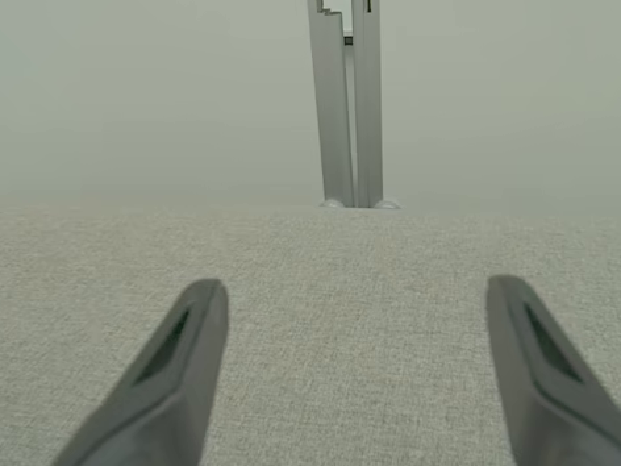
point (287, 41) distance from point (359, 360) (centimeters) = 52.9
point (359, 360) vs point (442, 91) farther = point (442, 91)
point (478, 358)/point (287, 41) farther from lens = point (287, 41)
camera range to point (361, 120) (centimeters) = 78.3
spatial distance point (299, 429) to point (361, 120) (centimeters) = 55.2
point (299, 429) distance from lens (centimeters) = 28.1
